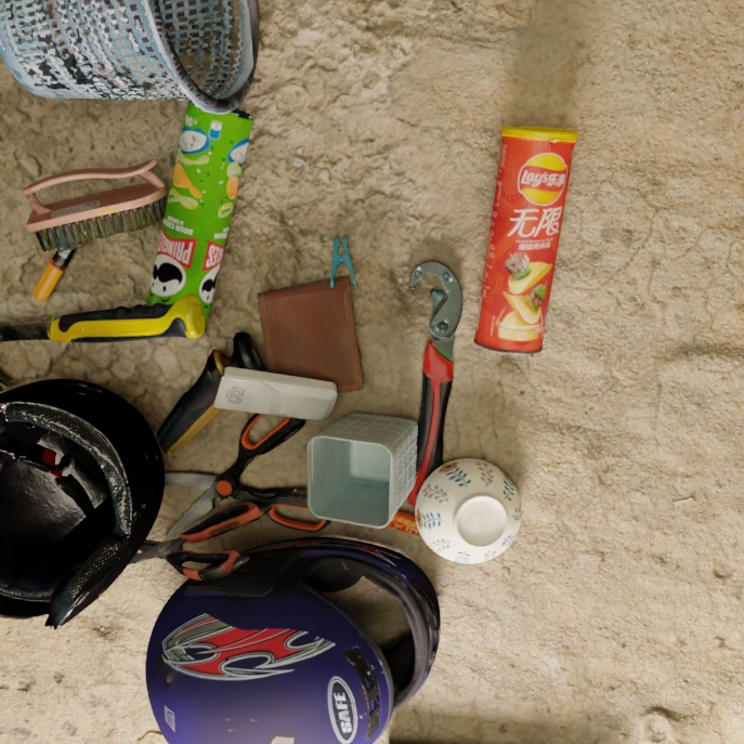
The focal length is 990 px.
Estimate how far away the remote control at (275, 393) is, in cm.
103.8
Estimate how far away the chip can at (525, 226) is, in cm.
96.9
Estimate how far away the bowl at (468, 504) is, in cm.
104.6
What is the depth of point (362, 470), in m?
0.99
